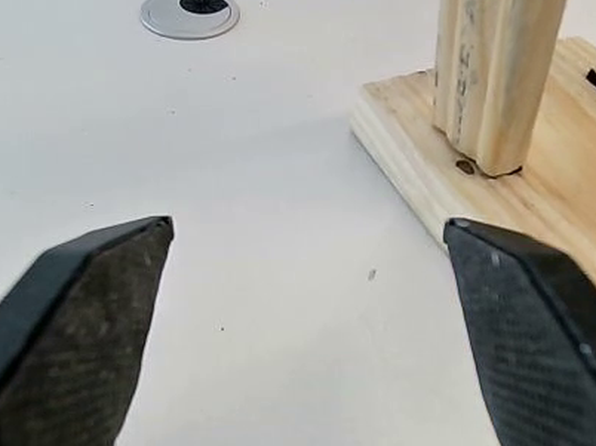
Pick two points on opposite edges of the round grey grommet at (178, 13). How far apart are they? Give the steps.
Actual size ≈ 5.5 cm
Edge pixels: (141, 13), (239, 13)
Size in pixels = 239 − 141 = 98 px
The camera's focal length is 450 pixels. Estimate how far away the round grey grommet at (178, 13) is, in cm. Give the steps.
Distance from the camera = focal length × actual size ÷ size in pixels = 450 × 5.5 ÷ 98 = 25.3 cm
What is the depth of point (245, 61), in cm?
23.6
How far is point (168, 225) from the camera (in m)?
0.097
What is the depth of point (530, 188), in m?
0.170
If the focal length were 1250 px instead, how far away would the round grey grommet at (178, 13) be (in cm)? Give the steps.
Distance from the camera = focal length × actual size ÷ size in pixels = 1250 × 5.5 ÷ 98 = 70.2 cm
